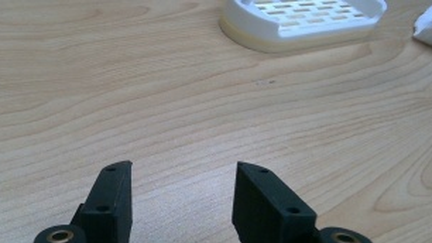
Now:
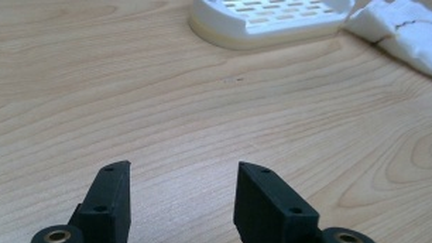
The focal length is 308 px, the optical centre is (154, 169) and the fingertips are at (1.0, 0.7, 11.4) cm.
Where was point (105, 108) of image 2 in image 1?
[142, 106]
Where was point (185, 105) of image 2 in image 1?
[220, 106]
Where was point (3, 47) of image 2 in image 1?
[43, 45]
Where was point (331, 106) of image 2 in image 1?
[363, 111]
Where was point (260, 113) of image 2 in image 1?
[293, 116]
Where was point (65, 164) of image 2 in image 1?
[107, 160]
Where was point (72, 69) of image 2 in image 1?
[109, 68]
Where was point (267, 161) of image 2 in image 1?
[301, 164]
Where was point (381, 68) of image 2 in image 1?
[414, 73]
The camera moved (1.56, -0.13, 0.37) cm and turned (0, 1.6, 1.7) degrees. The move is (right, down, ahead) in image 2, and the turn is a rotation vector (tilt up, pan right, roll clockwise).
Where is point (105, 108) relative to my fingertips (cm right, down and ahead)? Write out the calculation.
In image 1: (142, 106)
Lens distortion: small
Without the rotation = (142, 106) rotated by (0, -1.6, -1.7) degrees = (132, 106)
Parallax in x = 132 - 105 = 27 px
Pixels from centre = 132 - 154 = -22 px
Depth = (focal length * move right - pixels from centre * move ahead) / parallax = (308 * 1.56 - (-22) * 0.37) / 27 = (480.48 - (-8.14)) / 27 = 488.62 / 27 = 18.1 cm
Right of the camera = (x - centre x) * depth / focal length = (105 - 154) * 18.1 / 308 = -2.9 cm
Down from the camera = (y - centre y) * depth / focal length = (108 - 169) * 18.1 / 308 = -3.6 cm
Offset = (right, down, depth) - fingertips = (-2.9, -3.6, 18.1) - (1.0, 0.7, 11.4) = (-3.9, -4.3, 6.7) cm
Is that point where the fingertips would close? no
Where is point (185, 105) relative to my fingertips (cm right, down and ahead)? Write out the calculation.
In image 1: (220, 106)
Lens distortion: small
Without the rotation = (220, 106) rotated by (0, -1.6, -1.7) degrees = (209, 105)
Parallax in x = 209 - 185 = 24 px
Pixels from centre = 209 - 154 = 55 px
Depth = (focal length * move right - pixels from centre * move ahead) / parallax = (308 * 1.56 - 55 * 0.37) / 24 = (480.48 - 20.35) / 24 = 460.13 / 24 = 19.2 cm
Right of the camera = (x - centre x) * depth / focal length = (185 - 154) * 19.2 / 308 = 1.9 cm
Down from the camera = (y - centre y) * depth / focal length = (105 - 169) * 19.2 / 308 = -4.0 cm
Offset = (right, down, depth) - fingertips = (1.9, -4.0, 19.2) - (1.0, 0.7, 11.4) = (0.9, -4.7, 7.8) cm
Is that point where the fingertips would close? no
